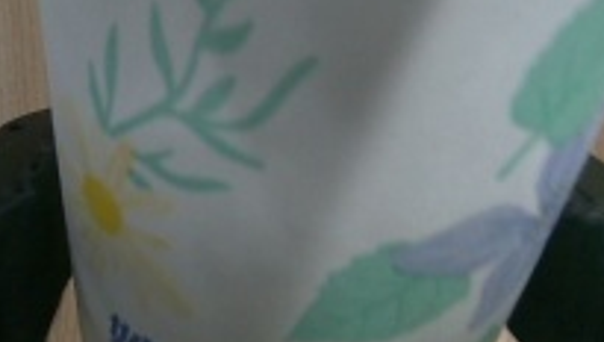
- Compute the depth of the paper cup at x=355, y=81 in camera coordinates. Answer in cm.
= 4.9
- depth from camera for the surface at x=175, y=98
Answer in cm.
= 5.1
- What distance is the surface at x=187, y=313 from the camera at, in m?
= 0.064
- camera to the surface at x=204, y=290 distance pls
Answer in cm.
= 6.2
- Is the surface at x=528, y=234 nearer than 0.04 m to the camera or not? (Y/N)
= N.
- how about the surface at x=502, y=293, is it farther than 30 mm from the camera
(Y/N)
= Y.
